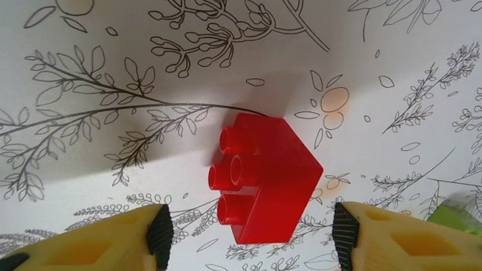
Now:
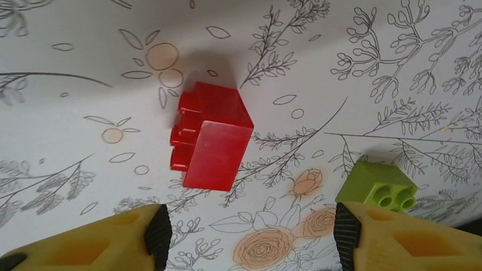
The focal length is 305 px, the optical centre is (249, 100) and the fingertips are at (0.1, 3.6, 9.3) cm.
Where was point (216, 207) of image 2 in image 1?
[316, 245]
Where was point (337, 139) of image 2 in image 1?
[433, 184]
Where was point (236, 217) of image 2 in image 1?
[329, 255]
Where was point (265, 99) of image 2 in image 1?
[397, 145]
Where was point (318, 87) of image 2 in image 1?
[438, 137]
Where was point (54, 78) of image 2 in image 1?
[233, 112]
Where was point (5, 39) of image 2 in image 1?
[207, 69]
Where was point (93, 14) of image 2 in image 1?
[294, 53]
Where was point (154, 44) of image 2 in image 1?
[333, 87]
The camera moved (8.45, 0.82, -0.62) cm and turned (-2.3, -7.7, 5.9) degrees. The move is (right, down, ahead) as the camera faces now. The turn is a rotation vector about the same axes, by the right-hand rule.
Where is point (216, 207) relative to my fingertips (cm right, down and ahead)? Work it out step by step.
In image 1: (316, 245)
Lens distortion: small
Corrected for the turn = (316, 245) rotated by (2.3, 7.7, -5.9) degrees = (373, 226)
Disparity in x = 373 - 216 = 157 px
Pixels from centre = 373 - 249 = 124 px
Depth = (focal length * move right - pixels from centre * move ahead) / disparity = (305 * 8.45 - 124 * (-0.62)) / 157 = (2577.25 - (-76.88)) / 157 = 2654.13 / 157 = 16.9 cm
Right of the camera = (x - centre x) * depth / focal length = (216 - 249) * 16.9 / 305 = -1.8 cm
Down from the camera = (y - centre y) * depth / focal length = (207 - 100) * 16.9 / 305 = 5.9 cm
From the fingertips = (right, down, depth) - fingertips = (-1.8, 5.9, 16.9) - (0.1, 3.6, 9.3) = (-1.9, 2.3, 7.6) cm
Would closing now pinch that exact spot? no
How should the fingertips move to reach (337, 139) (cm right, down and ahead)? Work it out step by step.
In image 1: (433, 184)
Lens distortion: small
Corrected for the turn = (433, 184) rotated by (2.3, 7.7, -5.9) degrees = (500, 155)
Disparity in x = 500 - 337 = 163 px
Pixels from centre = 500 - 249 = 251 px
Depth = (focal length * move right - pixels from centre * move ahead) / disparity = (305 * 8.45 - 251 * (-0.62)) / 163 = (2577.25 - (-155.62)) / 163 = 2732.87 / 163 = 16.8 cm
Right of the camera = (x - centre x) * depth / focal length = (337 - 249) * 16.8 / 305 = 4.8 cm
Down from the camera = (y - centre y) * depth / focal length = (139 - 100) * 16.8 / 305 = 2.1 cm
From the fingertips = (right, down, depth) - fingertips = (4.8, 2.1, 16.8) - (0.1, 3.6, 9.3) = (4.7, -1.5, 7.5) cm
Would closing now pinch that exact spot? no
